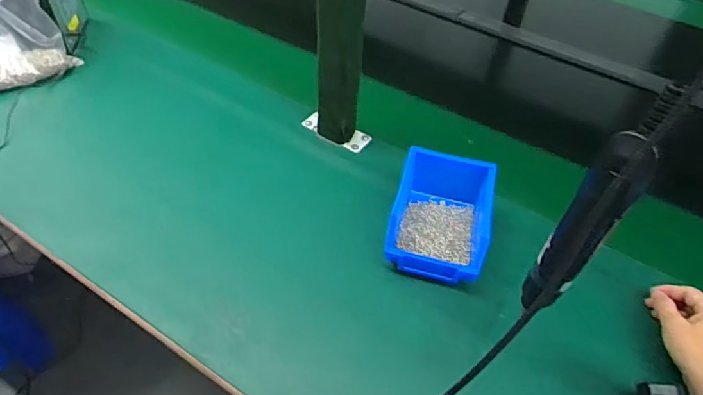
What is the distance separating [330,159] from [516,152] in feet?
0.887

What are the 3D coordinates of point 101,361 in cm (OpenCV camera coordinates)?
(-56.5, 37.1, 114.4)

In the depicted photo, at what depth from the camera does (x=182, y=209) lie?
0.645 m

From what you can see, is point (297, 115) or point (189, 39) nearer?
point (297, 115)

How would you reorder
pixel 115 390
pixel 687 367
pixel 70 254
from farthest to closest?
1. pixel 115 390
2. pixel 70 254
3. pixel 687 367

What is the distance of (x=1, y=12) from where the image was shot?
28.42 inches

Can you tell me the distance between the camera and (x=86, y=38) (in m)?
0.840

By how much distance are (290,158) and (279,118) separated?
2.98 inches

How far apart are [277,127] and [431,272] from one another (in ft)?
1.051

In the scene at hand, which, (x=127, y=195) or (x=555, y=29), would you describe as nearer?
(x=127, y=195)

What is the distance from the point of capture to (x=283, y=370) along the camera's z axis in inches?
19.97

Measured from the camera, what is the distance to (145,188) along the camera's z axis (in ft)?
2.140

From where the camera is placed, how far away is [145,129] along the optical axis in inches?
28.33

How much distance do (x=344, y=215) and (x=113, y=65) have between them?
1.522ft

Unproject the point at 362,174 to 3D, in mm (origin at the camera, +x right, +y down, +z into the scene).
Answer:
(14, -31, 680)

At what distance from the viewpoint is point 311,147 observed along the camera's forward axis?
0.718 metres

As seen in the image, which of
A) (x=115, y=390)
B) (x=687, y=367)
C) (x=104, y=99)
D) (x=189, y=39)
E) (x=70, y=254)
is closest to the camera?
(x=687, y=367)

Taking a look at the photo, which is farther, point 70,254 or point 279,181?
point 279,181

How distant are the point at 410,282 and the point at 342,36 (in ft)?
0.964

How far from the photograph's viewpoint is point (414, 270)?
1.855 ft

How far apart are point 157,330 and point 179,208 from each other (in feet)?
0.601

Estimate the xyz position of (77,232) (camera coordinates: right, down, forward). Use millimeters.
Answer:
(-316, 40, 584)

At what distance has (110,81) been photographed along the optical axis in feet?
2.552
